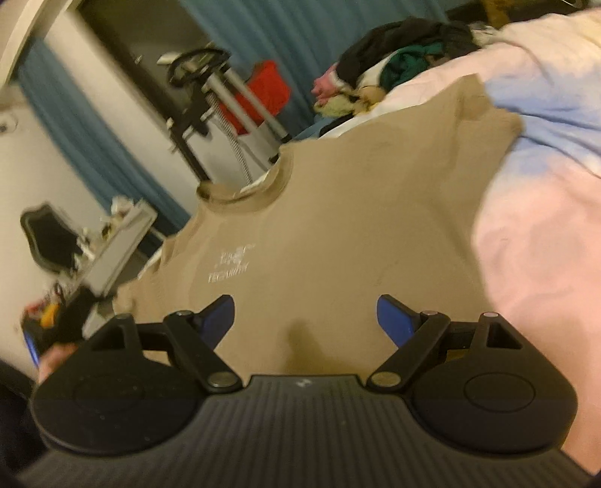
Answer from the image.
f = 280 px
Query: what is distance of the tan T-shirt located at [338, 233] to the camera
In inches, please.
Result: 10.1
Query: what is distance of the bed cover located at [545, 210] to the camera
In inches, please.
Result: 5.7
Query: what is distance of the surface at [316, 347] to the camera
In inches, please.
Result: 7.2
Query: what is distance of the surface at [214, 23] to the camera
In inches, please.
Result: 40.4
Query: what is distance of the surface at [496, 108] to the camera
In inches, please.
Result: 9.2
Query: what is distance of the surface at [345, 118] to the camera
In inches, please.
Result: 41.8
